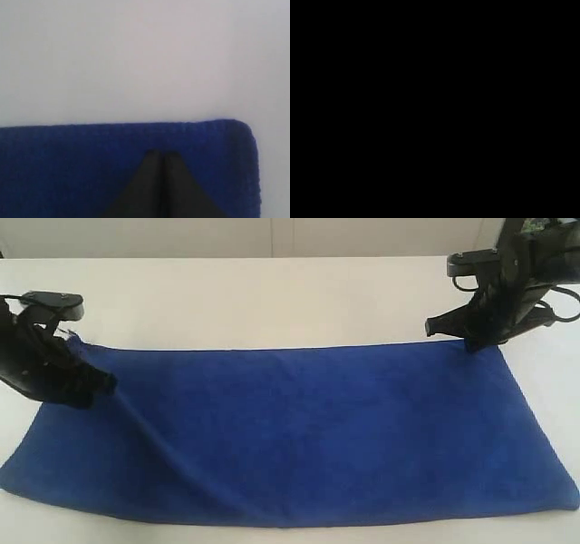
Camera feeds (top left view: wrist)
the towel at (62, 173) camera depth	126 millimetres
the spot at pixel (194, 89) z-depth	132 millimetres
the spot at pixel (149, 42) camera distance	132 millimetres
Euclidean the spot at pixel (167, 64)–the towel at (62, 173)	65 millimetres
